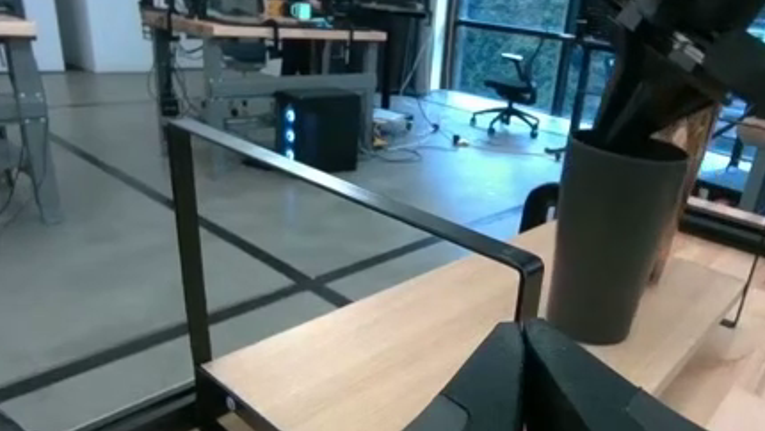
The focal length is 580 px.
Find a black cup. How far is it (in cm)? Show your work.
Location: (620, 195)
Endpoints: (557, 229), (657, 248)
Span in the image = sqrt((657 - 557)^2 + (248 - 229)^2) = 102 px
Real span: about 6.3 cm
Depth = focal length * real span / span in the image = 580 * 6.3 / 102 = 35.8 cm
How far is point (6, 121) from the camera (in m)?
2.259
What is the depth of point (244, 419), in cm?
29.9
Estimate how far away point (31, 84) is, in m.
2.235
